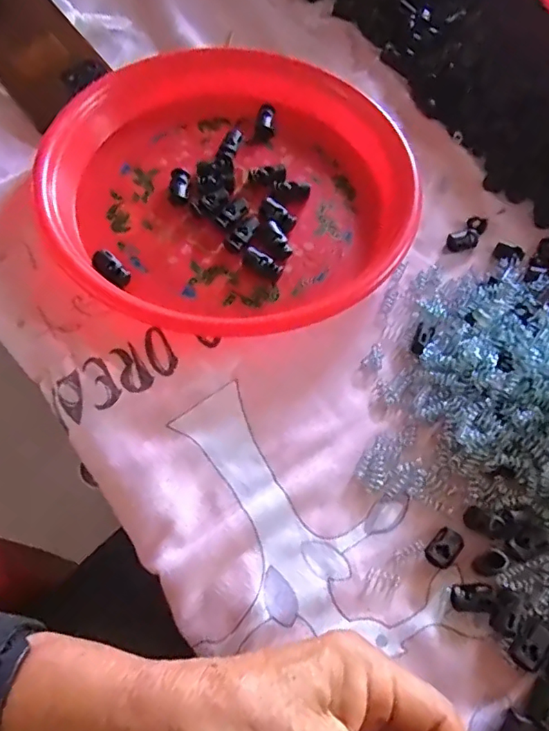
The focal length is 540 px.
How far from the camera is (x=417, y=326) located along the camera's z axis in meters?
0.342

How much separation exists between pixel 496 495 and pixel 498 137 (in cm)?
28.1

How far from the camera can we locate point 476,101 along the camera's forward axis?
42.2 centimetres

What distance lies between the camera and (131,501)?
0.279 meters

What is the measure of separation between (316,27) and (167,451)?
414 mm

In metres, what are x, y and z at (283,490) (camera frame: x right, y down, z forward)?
(0.005, 0.068, 0.294)

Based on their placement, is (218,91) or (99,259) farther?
(218,91)

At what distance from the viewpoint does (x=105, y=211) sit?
36.8cm

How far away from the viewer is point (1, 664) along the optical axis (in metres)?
0.191

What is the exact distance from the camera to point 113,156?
383 millimetres

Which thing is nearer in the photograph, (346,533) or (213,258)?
(346,533)

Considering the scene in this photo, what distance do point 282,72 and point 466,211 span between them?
0.580 ft

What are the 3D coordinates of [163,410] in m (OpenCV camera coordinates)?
(-0.064, 0.026, 0.309)

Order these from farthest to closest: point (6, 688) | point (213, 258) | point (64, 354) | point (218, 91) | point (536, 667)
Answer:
point (218, 91) > point (213, 258) > point (64, 354) > point (536, 667) > point (6, 688)

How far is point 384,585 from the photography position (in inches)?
10.87

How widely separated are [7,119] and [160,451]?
0.950ft

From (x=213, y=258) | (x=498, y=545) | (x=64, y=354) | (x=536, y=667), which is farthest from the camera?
(x=213, y=258)

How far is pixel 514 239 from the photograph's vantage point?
1.263 feet

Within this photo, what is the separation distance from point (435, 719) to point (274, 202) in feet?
1.004

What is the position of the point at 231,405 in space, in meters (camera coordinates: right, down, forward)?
(-0.025, 0.024, 0.315)

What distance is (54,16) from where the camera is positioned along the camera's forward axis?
421 millimetres

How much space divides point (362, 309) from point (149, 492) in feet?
0.569

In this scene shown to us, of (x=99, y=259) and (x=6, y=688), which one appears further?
(x=99, y=259)
